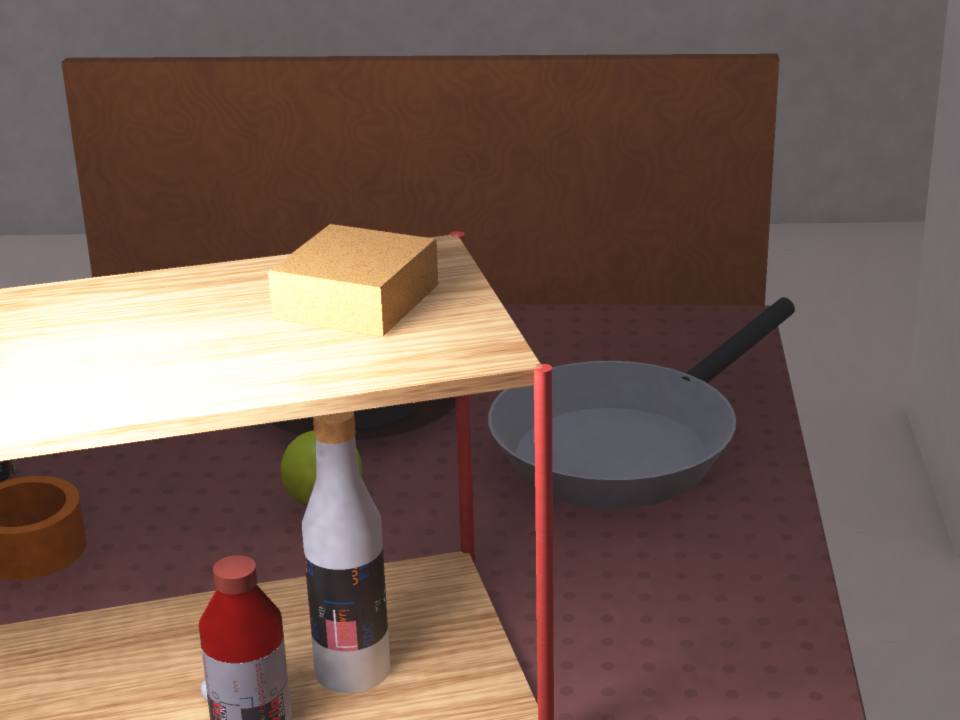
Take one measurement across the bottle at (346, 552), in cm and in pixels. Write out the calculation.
Actual span ~ 5.8 cm
Opposite edges: (304, 556), (382, 549)
Span in the image = sqrt((382 - 304)**2 + (556 - 549)**2) = 78 px
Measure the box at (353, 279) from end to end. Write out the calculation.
Actual span ~ 11.8 cm
Opposite edges: (272, 268), (430, 290)
Span in the image = sqrt((430 - 272)**2 + (290 - 268)**2) = 160 px
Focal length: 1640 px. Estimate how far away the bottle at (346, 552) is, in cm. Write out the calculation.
Distance = focal length * actual span / span in the image = 1640 * 5.8 / 78 = 121.9 cm
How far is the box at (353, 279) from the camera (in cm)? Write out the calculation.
Distance = focal length * actual span / span in the image = 1640 * 11.8 / 160 = 121.0 cm
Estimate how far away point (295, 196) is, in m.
2.087
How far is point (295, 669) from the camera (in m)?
1.300
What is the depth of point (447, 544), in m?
1.478
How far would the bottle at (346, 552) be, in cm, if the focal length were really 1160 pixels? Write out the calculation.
Distance = focal length * actual span / span in the image = 1160 * 5.8 / 78 = 86.3 cm
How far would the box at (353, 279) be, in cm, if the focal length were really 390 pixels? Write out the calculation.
Distance = focal length * actual span / span in the image = 390 * 11.8 / 160 = 28.8 cm
